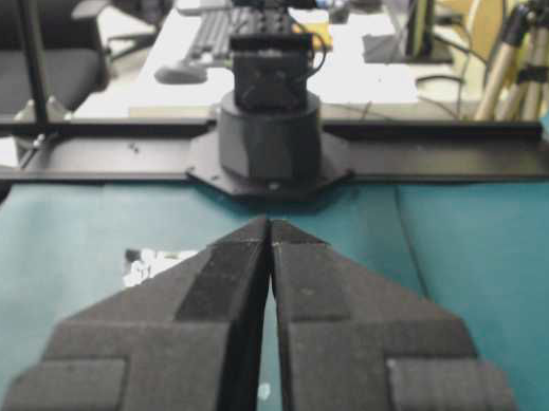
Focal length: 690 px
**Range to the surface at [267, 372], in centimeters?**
About 56 centimeters.

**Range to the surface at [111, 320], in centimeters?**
About 9 centimeters.

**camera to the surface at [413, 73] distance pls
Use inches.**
About 54 inches.

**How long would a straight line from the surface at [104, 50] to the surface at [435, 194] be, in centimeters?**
About 134 centimeters.

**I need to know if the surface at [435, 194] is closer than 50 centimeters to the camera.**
No.

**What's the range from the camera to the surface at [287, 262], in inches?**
About 5 inches.

